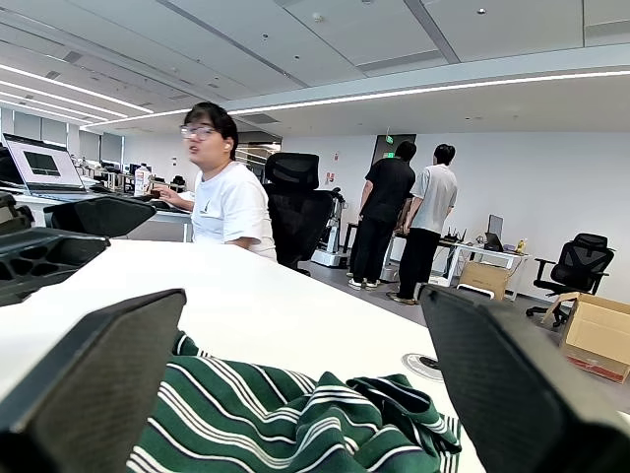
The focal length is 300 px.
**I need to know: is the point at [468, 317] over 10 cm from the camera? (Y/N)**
N.

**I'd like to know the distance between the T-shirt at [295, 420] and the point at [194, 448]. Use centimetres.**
6.7 cm.

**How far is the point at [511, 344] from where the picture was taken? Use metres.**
0.061 m.

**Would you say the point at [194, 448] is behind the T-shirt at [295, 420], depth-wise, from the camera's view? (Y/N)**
N.

